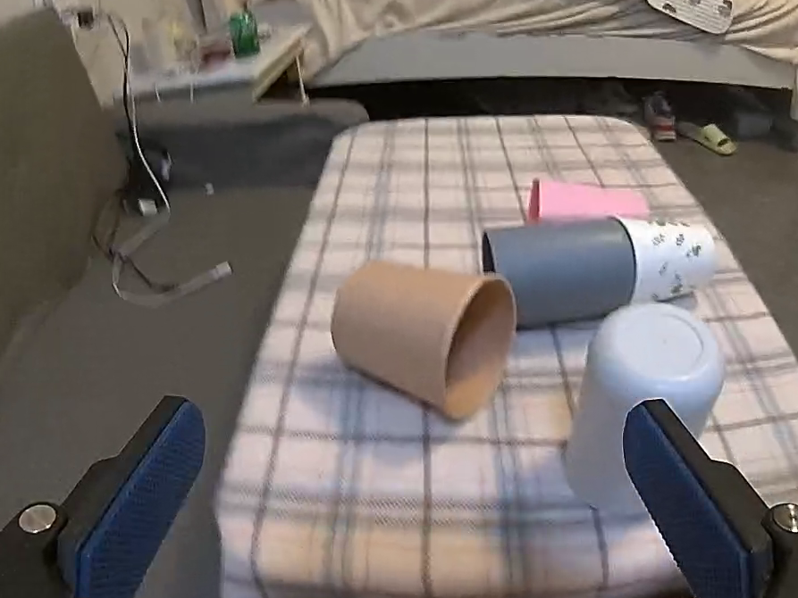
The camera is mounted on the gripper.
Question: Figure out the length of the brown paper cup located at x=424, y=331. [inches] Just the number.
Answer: 4.6

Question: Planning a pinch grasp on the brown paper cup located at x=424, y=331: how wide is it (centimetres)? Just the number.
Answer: 7.5

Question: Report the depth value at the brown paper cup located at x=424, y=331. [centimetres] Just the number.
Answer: 29.4

